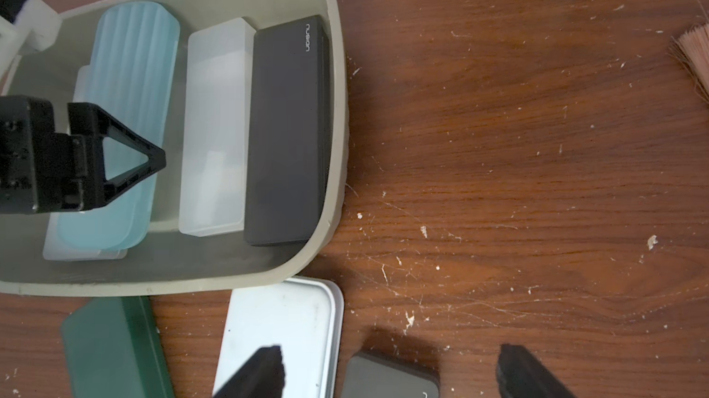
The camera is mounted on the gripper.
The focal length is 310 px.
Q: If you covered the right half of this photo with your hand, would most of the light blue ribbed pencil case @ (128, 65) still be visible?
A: yes
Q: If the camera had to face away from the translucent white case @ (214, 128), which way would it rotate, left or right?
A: right
